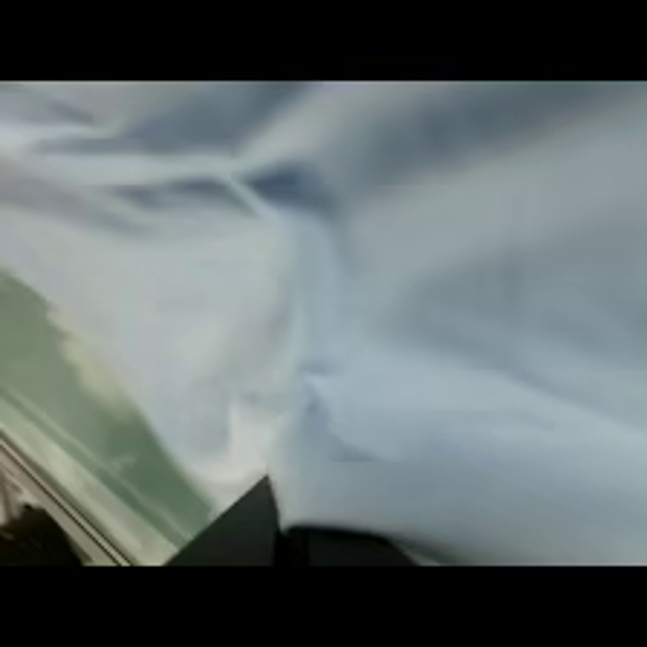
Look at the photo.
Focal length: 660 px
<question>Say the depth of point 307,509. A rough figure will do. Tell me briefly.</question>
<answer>The camera is 6 in from point 307,509.</answer>
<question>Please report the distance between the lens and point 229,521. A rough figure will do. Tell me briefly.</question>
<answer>Around 6 in.</answer>
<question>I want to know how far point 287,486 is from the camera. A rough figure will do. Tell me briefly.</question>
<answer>Maybe 7 in.</answer>
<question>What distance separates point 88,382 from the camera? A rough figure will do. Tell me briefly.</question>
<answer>18 in, roughly.</answer>
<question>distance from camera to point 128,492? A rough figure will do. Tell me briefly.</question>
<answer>18 in, roughly.</answer>
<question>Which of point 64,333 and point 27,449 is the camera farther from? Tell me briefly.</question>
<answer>Point 27,449 is further away.</answer>
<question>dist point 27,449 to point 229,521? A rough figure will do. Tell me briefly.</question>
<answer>Approximately 19 in.</answer>
